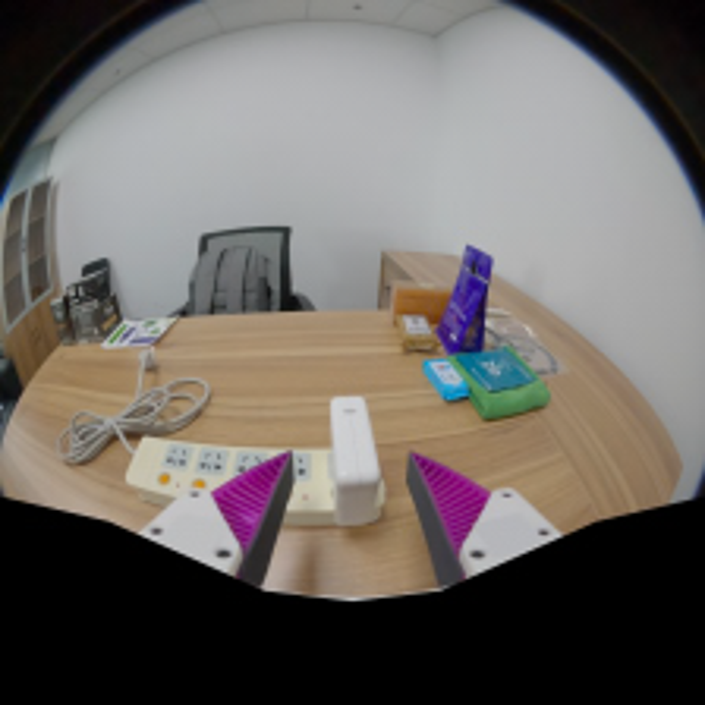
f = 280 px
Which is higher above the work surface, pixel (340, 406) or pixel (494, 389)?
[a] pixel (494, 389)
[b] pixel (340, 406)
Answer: [b]
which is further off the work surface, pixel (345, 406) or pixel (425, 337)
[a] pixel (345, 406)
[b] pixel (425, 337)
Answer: [a]
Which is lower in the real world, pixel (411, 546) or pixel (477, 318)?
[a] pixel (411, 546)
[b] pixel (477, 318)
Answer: [a]
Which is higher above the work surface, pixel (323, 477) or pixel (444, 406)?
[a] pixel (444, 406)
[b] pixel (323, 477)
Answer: [b]
